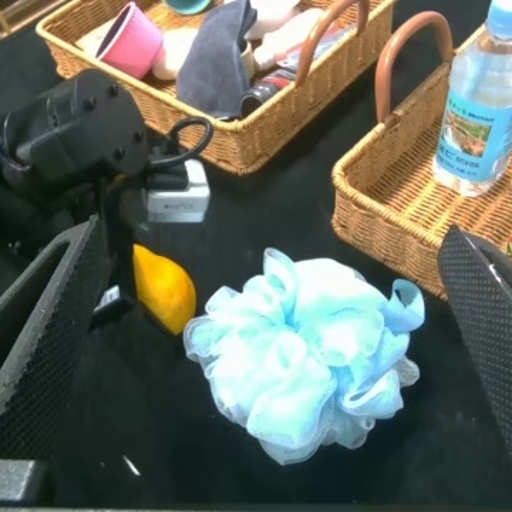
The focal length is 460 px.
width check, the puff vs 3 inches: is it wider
yes
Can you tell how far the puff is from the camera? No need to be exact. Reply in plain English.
Approximately 11 inches.
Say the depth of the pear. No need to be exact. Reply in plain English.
Maybe 15 inches.
